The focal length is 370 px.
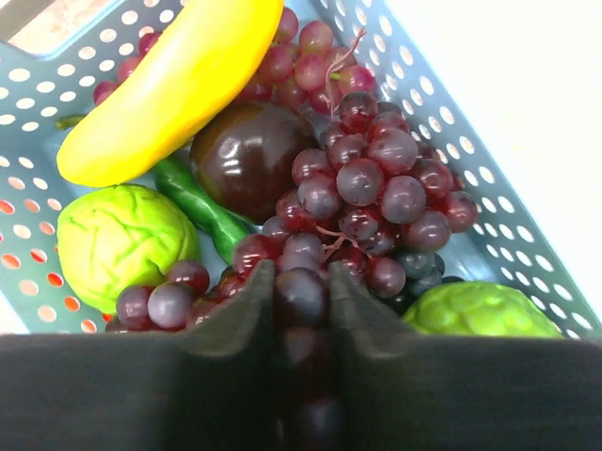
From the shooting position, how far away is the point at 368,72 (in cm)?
19.1

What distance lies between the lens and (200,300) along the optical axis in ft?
0.51

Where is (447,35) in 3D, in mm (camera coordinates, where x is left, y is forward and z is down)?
(-82, 213, -114)

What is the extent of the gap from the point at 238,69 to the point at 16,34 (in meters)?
0.19

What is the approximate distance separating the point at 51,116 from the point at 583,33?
31.1 centimetres

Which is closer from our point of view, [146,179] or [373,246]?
[373,246]

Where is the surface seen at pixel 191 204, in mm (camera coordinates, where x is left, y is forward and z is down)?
(66, 211, -15)

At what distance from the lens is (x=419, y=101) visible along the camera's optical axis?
16.3 cm

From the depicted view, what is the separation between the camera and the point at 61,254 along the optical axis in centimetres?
17.9

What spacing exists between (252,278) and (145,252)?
0.277ft

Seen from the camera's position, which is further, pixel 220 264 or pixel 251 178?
pixel 220 264

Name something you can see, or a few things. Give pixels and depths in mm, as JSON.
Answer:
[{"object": "glossy dark maroon round fruit", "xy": [249, 155], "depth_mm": 165}, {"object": "long green vegetable", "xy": [198, 202], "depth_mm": 210}, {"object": "yellow banana", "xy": [179, 85], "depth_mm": 153}]

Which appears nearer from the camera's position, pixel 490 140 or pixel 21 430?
pixel 21 430

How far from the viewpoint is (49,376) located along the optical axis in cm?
3.3

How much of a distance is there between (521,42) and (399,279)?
0.538ft

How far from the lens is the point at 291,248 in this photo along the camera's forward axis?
0.15 metres

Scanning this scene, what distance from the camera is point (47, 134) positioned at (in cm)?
22.4

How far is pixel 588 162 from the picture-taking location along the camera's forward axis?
8.34 inches
